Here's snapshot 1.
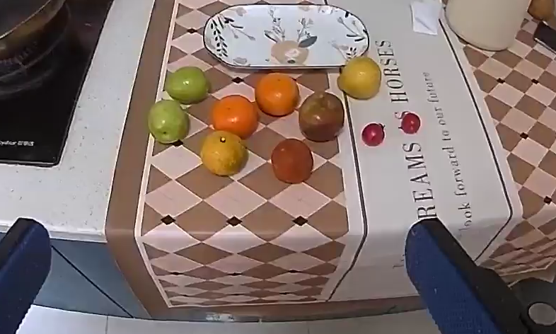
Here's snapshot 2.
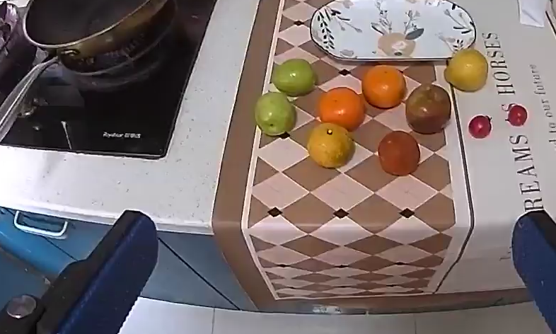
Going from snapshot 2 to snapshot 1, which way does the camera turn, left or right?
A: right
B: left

A

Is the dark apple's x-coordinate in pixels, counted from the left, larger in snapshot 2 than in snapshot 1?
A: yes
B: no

A

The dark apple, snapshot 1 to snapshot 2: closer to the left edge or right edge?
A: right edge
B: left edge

A

